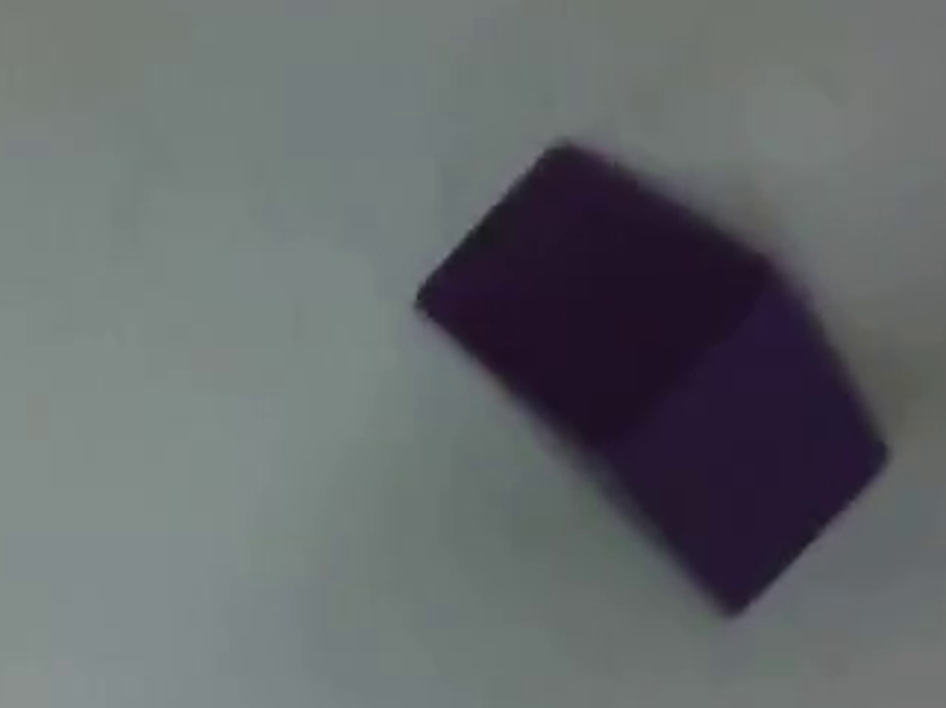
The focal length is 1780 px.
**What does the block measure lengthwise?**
0.06 m end to end.

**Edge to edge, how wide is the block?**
About 0.03 m.

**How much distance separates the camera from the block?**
Roughly 0.22 m.

